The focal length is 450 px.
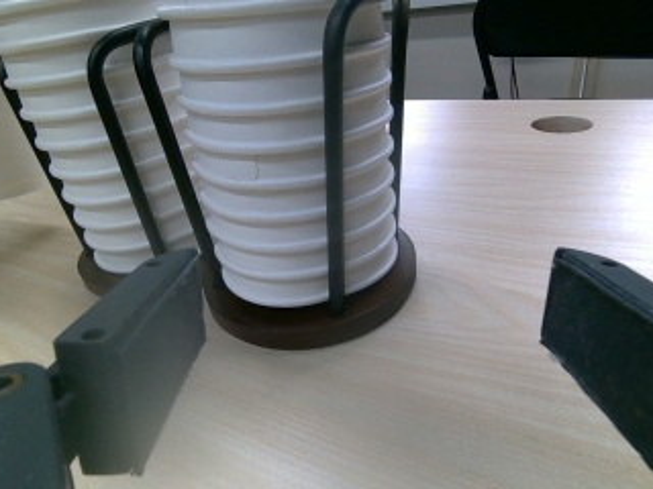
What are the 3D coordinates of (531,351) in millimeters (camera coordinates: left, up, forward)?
(-80, -42, 172)

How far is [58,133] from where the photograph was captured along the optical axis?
0.20 metres

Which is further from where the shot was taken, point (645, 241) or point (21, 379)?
point (645, 241)

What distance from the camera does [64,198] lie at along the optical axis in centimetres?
23.2

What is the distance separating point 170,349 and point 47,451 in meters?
0.03

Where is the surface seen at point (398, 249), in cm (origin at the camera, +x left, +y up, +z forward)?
(-3.7, -0.3, 22.6)

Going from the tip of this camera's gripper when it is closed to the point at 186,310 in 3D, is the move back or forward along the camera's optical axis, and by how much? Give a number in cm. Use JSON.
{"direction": "back", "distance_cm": 2.1}

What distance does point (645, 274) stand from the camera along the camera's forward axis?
201mm

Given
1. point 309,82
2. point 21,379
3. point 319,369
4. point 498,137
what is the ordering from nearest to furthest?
point 21,379
point 309,82
point 319,369
point 498,137

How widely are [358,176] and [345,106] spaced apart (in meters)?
0.03

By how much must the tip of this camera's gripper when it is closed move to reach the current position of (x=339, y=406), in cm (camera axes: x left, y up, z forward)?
(0.6, -5.3, 5.0)

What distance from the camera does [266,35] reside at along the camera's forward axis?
0.460ft

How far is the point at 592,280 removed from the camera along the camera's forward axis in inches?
3.21

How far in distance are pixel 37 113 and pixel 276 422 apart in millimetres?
173

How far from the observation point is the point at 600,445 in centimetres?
13.5

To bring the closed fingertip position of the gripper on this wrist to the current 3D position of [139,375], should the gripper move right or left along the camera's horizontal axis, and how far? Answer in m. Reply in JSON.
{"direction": "left", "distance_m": 0.040}

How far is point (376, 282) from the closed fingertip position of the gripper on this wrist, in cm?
9.3

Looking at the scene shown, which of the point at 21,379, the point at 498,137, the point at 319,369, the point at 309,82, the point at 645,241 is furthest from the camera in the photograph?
the point at 498,137

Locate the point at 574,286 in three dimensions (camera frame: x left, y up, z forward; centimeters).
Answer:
(-4.9, -0.8, 8.6)

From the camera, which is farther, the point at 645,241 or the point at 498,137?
the point at 498,137

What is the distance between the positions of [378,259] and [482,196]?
0.13m

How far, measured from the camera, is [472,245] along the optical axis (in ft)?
0.79

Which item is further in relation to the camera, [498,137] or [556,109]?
[556,109]

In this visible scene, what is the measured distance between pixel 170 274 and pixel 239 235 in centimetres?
9.5

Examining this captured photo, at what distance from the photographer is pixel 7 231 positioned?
34.8 centimetres

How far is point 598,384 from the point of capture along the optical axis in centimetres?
8.1

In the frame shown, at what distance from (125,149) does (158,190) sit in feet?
0.09
